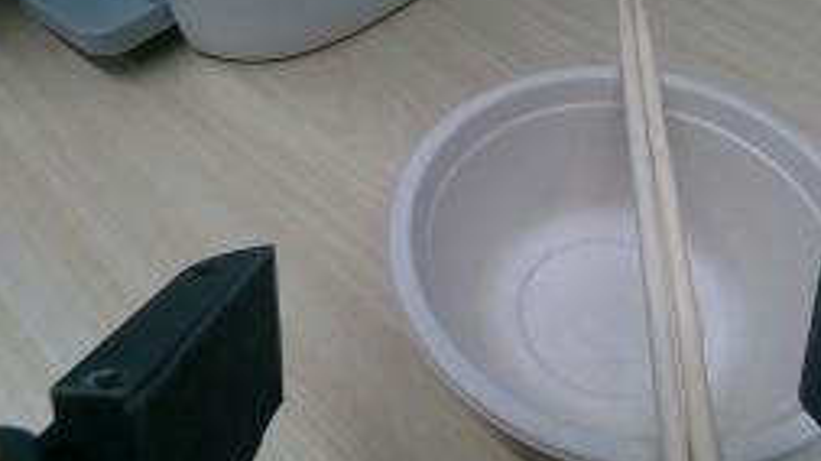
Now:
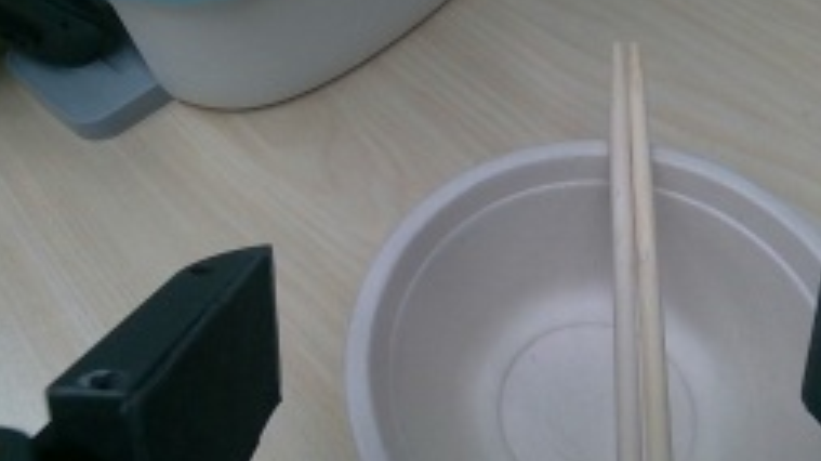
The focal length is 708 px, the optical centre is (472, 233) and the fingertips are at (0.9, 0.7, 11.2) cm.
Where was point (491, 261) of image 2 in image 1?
[512, 175]
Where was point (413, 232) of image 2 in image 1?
[437, 145]
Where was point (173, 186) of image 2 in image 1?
[196, 126]
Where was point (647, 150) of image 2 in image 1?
[656, 77]
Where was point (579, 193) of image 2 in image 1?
[593, 114]
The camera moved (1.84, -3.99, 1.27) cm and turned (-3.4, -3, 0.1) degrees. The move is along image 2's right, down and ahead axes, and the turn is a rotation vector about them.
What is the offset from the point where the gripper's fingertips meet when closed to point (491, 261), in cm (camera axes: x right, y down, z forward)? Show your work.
In image 1: (512, 175)
Lens distortion: small
Corrected for the turn = (512, 175) rotated by (3.4, 3, -0.1) degrees = (550, 132)
Disparity in y = 132 - 261 = -129 px
Pixels from centre = 132 - 233 = -101 px
Depth = (focal length * move down - pixels from centre * move ahead) / disparity = (708 * (-3.99) - (-101) * 1.27) / (-129) = (-2824.92 - (-128.27)) / (-129) = -2696.65 / (-129) = 20.9 cm
Right of the camera = (x - centre x) * depth / focal length = (491 - 472) * 20.9 / 708 = 0.6 cm
Down from the camera = (y - centre y) * depth / focal length = (261 - 233) * 20.9 / 708 = 0.8 cm
Offset = (right, down, depth) - fingertips = (0.6, 0.8, 20.9) - (0.9, 0.7, 11.2) = (-0.3, 0.1, 9.7) cm
Would the fingertips close on that exact spot? no
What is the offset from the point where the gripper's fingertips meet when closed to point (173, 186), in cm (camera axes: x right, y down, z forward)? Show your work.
In image 1: (196, 126)
Lens distortion: small
Corrected for the turn = (196, 126) rotated by (3.4, 3, -0.1) degrees = (235, 85)
Disparity in y = 85 - 186 = -101 px
Pixels from centre = 85 - 233 = -148 px
Depth = (focal length * move down - pixels from centre * move ahead) / disparity = (708 * (-3.99) - (-148) * 1.27) / (-101) = (-2824.92 - (-187.96)) / (-101) = -2636.96 / (-101) = 26.1 cm
Right of the camera = (x - centre x) * depth / focal length = (173 - 472) * 26.1 / 708 = -11.0 cm
Down from the camera = (y - centre y) * depth / focal length = (186 - 233) * 26.1 / 708 = -1.7 cm
Offset = (right, down, depth) - fingertips = (-11.0, -1.7, 26.1) - (0.9, 0.7, 11.2) = (-11.9, -2.4, 14.9) cm
Would the fingertips close on that exact spot? no
